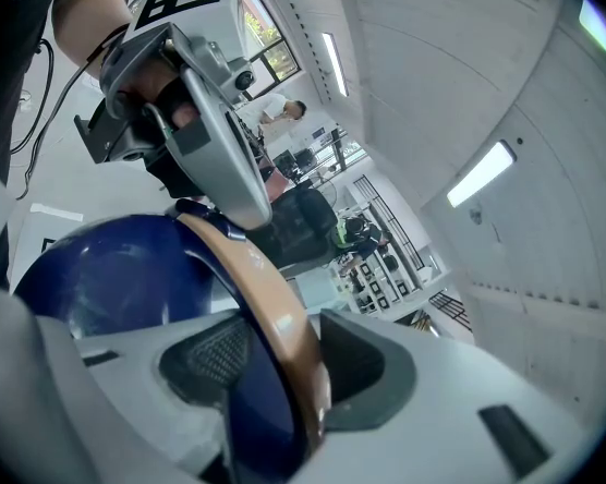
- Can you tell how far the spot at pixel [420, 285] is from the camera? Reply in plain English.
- In camera coordinates, the spot at pixel [420, 285] has a depth of 248.2 cm.
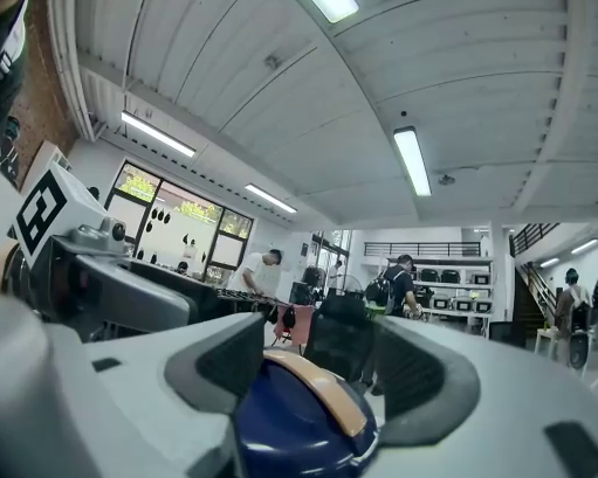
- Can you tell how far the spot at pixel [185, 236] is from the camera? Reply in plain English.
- In camera coordinates, the spot at pixel [185, 236] has a depth of 361.5 cm.
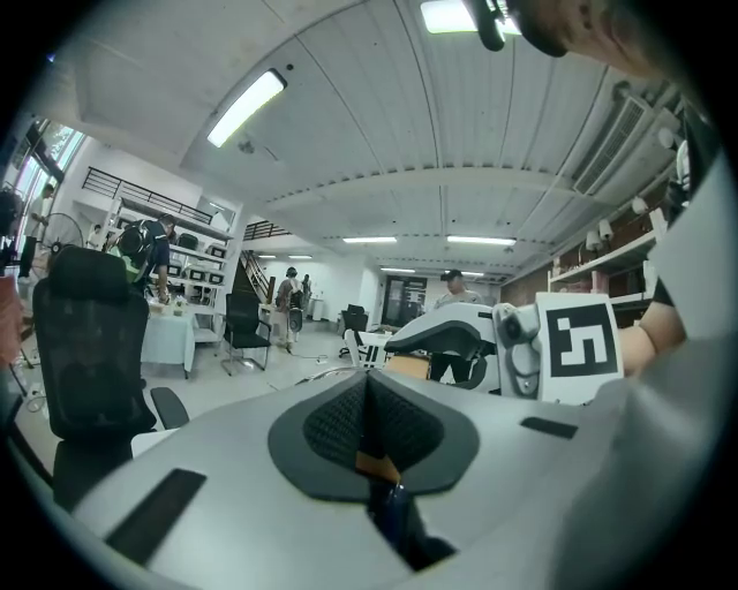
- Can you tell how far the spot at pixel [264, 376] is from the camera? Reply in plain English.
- In camera coordinates, the spot at pixel [264, 376] has a depth of 182.4 cm.
